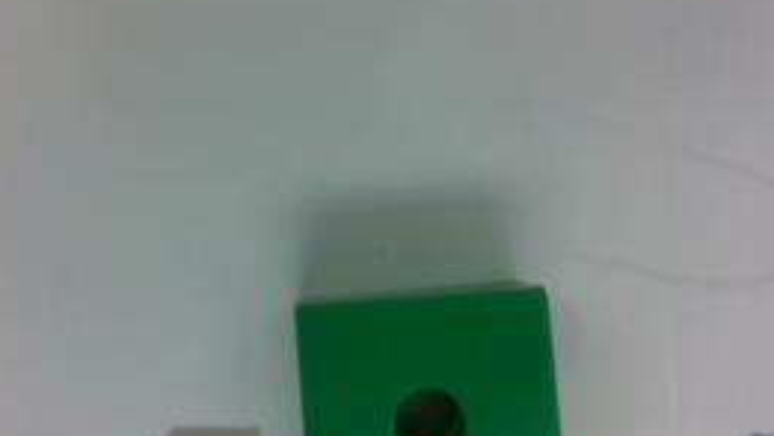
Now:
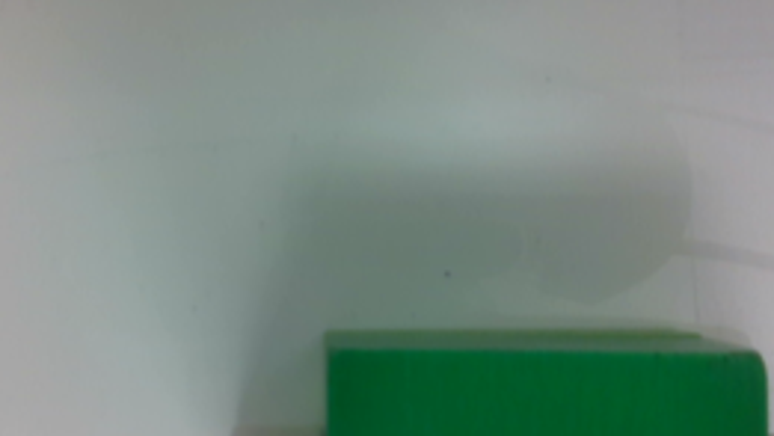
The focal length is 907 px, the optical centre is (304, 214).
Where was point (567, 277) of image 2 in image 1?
[453, 256]
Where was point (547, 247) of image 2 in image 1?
[441, 238]
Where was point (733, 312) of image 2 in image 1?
[555, 280]
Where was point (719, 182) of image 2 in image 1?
[549, 198]
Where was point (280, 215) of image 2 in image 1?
[273, 215]
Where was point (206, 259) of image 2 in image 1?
[226, 242]
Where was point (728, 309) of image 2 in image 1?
[552, 278]
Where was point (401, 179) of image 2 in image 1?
[350, 194]
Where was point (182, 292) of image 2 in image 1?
[211, 263]
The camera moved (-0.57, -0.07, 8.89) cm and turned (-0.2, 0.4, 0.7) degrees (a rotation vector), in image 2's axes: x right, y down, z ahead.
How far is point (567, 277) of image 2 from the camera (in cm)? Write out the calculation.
In image 1: (453, 256)
Lens distortion: small
Without the rotation = (453, 256) rotated by (0.2, -0.4, -0.7) degrees = (447, 251)
Parallax in x = 447 - 567 = -120 px
Pixels from centre = 447 - 304 = 143 px
Depth = (focal length * move right - pixels from centre * move ahead) / parallax = (907 * (-0.57) - 143 * 8.89) / (-120) = (-516.99 - 1271.27) / (-120) = -1788.26 / (-120) = 14.9 cm
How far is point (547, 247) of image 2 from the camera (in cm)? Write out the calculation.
In image 1: (441, 238)
Lens distortion: small
Without the rotation = (441, 238) rotated by (0.2, -0.4, -0.7) degrees = (435, 233)
Parallax in x = 435 - 547 = -112 px
Pixels from centre = 435 - 304 = 131 px
Depth = (focal length * move right - pixels from centre * move ahead) / parallax = (907 * (-0.57) - 131 * 8.89) / (-112) = (-516.99 - 1164.59) / (-112) = -1681.58 / (-112) = 15.0 cm
